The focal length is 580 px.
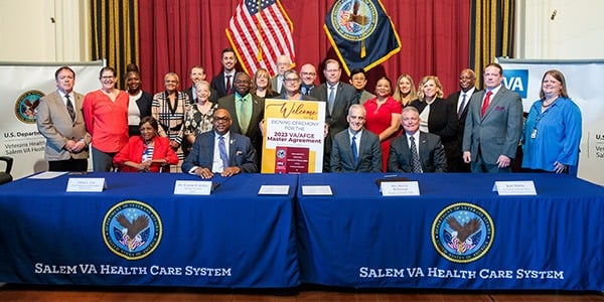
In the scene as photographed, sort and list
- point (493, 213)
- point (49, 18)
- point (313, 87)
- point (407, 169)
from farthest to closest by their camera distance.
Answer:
point (49, 18) > point (313, 87) > point (407, 169) > point (493, 213)

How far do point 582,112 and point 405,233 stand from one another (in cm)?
315

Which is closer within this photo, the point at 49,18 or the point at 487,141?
the point at 487,141

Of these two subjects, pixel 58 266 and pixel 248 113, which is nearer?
pixel 58 266

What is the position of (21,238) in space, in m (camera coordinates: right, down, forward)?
(-1.49, 0.46, 3.09)

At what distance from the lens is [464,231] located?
294cm

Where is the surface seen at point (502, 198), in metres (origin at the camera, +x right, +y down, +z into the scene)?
(1.02, 0.24, 2.94)

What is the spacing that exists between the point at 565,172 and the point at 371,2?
270cm

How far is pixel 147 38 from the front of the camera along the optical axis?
6.58 metres

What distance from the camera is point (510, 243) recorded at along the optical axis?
9.73 ft

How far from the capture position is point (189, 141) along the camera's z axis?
4.64 meters

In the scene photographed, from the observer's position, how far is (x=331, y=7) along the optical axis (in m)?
5.95

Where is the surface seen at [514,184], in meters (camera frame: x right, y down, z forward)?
(1.10, 0.17, 3.01)

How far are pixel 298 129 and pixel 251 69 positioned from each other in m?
2.01

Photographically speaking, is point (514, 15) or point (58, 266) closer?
point (58, 266)

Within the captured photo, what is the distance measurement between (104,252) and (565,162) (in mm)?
3054

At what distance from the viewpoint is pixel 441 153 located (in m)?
4.06

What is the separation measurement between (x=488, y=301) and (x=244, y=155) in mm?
1825

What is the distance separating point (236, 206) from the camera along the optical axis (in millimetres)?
2959

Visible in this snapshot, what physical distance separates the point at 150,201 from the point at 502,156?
99.7 inches

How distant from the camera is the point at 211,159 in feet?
12.9

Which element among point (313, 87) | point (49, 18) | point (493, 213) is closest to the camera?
point (493, 213)

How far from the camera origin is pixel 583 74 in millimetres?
5227
